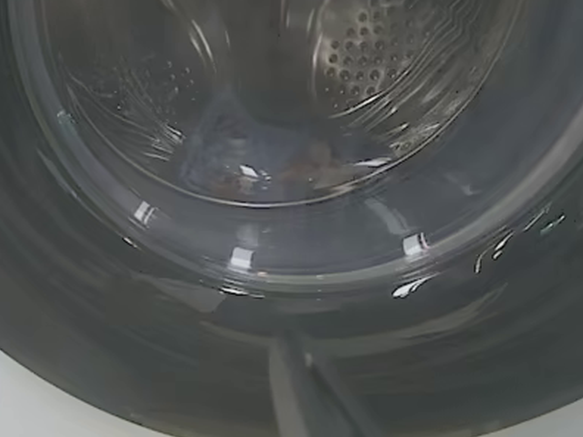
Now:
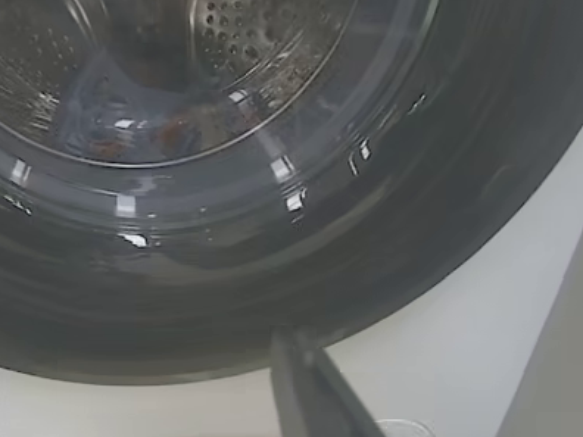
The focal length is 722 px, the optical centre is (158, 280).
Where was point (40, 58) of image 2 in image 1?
[170, 90]
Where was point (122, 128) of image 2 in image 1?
[242, 166]
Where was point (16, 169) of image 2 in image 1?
[135, 199]
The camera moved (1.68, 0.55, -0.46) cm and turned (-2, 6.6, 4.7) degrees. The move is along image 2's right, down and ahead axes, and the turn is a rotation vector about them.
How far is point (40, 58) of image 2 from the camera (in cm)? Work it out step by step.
Same point in image 1: (170, 90)
Lens distortion: small
With the camera's turn undone = (170, 90) rotated by (2, -6.6, -4.7) degrees = (69, 65)
Parallax in x = 69 - 40 = 29 px
Pixels from centre = 69 - 158 = -89 px
Depth = (focal length × move right - pixels from centre × move ahead) / parallax = (722 × 1.68 - (-89) × (-0.46)) / 29 = (1212.96 - 40.94) / 29 = 1172.02 / 29 = 40.4 cm
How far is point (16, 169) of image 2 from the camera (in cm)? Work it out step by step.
Same point in image 1: (135, 199)
Lens distortion: small
With the camera's turn undone = (135, 199) rotated by (2, -6.6, -4.7) degrees = (43, 178)
Parallax in x = 43 - 16 = 27 px
Pixels from centre = 43 - 158 = -115 px
Depth = (focal length × move right - pixels from centre × move ahead) / parallax = (722 × 1.68 - (-115) × (-0.46)) / 27 = (1212.96 - 52.9) / 27 = 1160.06 / 27 = 43.0 cm
